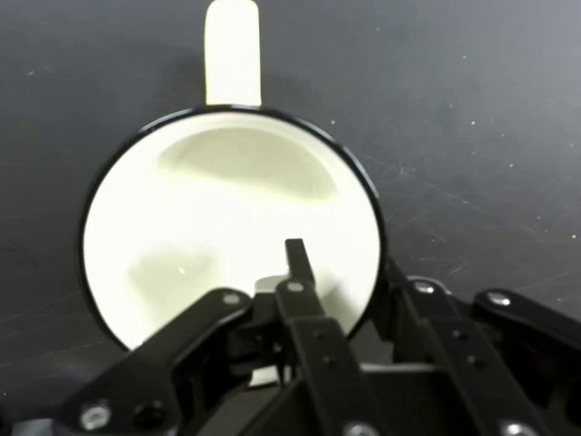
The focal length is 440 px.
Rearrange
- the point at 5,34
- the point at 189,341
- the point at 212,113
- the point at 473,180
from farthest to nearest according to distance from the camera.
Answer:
the point at 473,180 → the point at 5,34 → the point at 212,113 → the point at 189,341

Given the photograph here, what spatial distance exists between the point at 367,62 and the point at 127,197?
12.6 centimetres

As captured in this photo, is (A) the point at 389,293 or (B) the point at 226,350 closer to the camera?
(B) the point at 226,350

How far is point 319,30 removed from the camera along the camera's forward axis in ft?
0.65

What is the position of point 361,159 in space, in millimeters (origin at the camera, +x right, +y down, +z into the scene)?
(34, -28, 217)

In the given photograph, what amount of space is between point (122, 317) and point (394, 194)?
14.1 cm

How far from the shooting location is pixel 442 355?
0.308 ft

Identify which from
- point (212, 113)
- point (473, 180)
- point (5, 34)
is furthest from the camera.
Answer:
point (473, 180)

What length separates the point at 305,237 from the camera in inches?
6.32

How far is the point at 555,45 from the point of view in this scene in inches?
8.19

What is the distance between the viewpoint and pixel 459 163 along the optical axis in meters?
0.22

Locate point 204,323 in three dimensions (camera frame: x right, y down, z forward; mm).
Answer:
(-21, 26, 107)

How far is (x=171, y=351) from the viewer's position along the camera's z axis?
0.316 ft

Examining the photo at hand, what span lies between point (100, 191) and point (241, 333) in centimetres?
5.8

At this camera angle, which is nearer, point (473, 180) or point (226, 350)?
point (226, 350)

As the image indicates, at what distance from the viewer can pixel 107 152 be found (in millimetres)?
207

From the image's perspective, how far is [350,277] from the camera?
147mm

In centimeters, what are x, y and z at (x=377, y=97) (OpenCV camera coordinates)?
(4.0, -5.5, 20.9)

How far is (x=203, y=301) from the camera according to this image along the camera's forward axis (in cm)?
11.7

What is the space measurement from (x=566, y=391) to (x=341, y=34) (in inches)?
6.19

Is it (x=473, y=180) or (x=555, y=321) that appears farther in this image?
(x=473, y=180)

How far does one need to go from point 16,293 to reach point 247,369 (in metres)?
0.17

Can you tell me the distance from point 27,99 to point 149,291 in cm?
11.8
